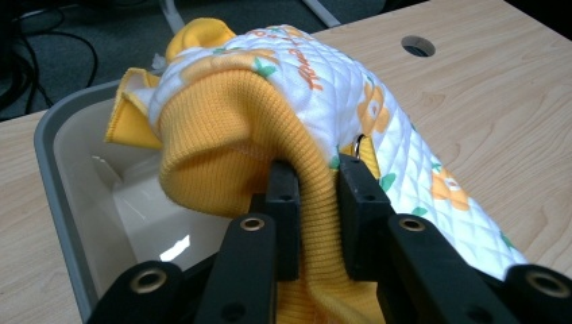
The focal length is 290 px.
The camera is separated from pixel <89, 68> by 118cm.
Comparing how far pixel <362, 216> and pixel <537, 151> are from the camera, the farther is pixel <537, 151>.
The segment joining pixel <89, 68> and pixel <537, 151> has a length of 142cm.
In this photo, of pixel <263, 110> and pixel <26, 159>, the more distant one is pixel <26, 159>.
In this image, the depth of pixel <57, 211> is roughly 15cm.
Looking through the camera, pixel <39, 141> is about 17cm away.
